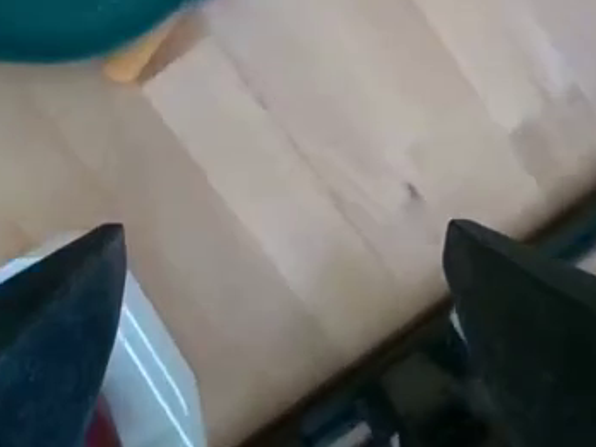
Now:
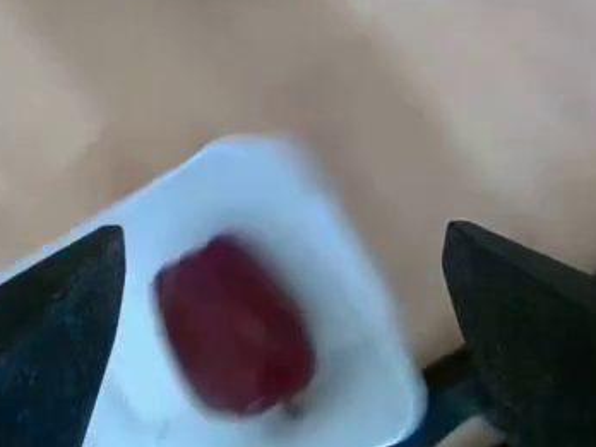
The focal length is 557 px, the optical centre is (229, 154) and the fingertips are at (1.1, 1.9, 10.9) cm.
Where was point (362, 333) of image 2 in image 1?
[164, 424]
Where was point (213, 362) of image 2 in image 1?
out of view
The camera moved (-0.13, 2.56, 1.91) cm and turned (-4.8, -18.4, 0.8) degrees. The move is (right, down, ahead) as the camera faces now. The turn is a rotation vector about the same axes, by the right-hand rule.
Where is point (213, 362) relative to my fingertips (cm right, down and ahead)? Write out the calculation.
Same point in image 1: out of view, so can't triangulate
Depth ≈ 25.0 cm
Right of the camera = (x - centre x) · depth / focal length = (213 - 229) · 25.0 / 557 = -0.7 cm
Down from the camera = (y - centre y) · depth / focal length = (362 - 154) · 25.0 / 557 = 9.3 cm
Offset = (right, down, depth) - fingertips = (-0.7, 9.3, 25.0) - (1.1, 1.9, 10.9) = (-1.8, 7.4, 14.1) cm
Between the fingers? no
